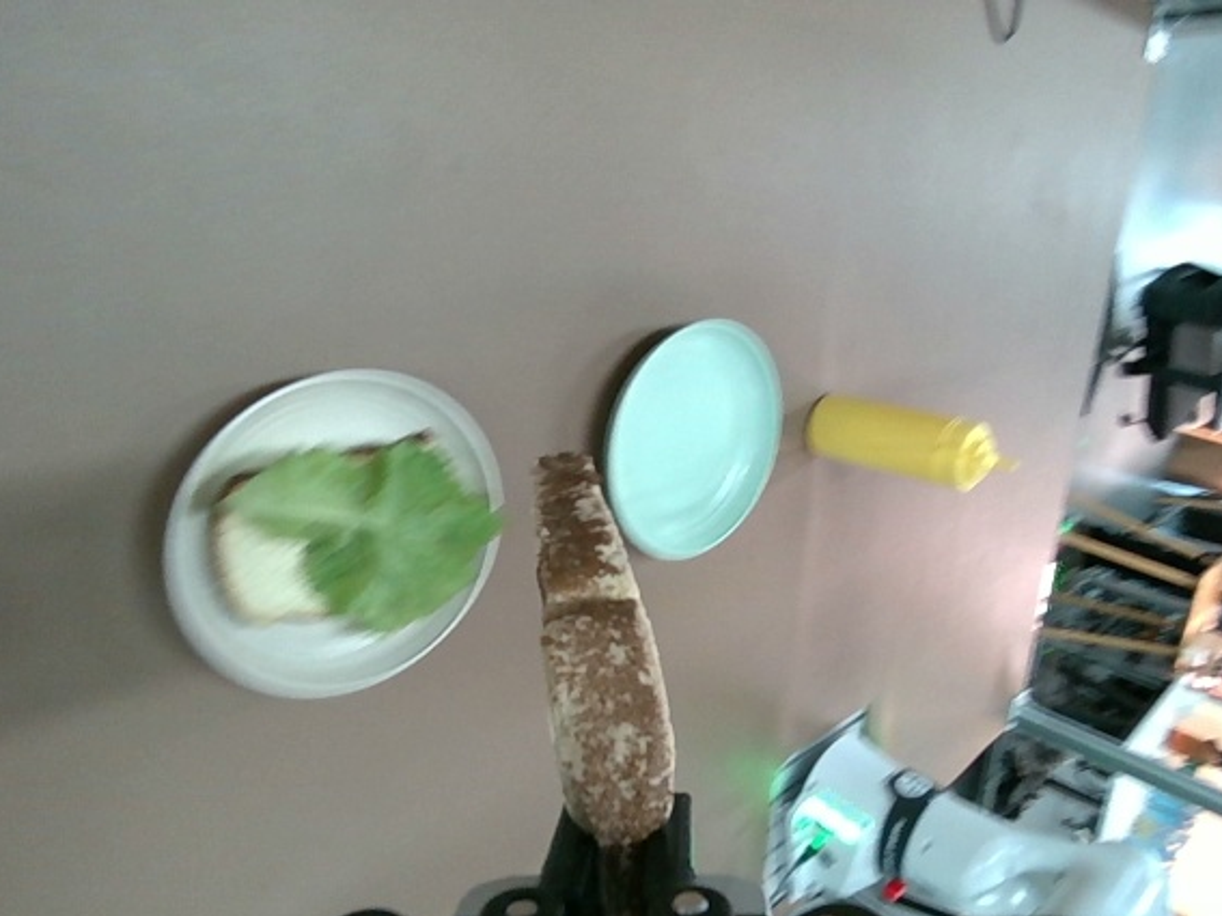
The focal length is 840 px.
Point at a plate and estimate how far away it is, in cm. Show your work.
Pixel: (690, 451)
Opposite edges: (693, 324), (693, 557)
Apparent span = 557 − 324 = 233 px
Physical span ≈ 20.2 cm
Depth = focal length × physical span / apparent span = 840 × 20.2 / 233 = 72.8 cm
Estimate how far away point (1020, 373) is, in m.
1.213
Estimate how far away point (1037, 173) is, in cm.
108.4
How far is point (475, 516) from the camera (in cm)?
56.2
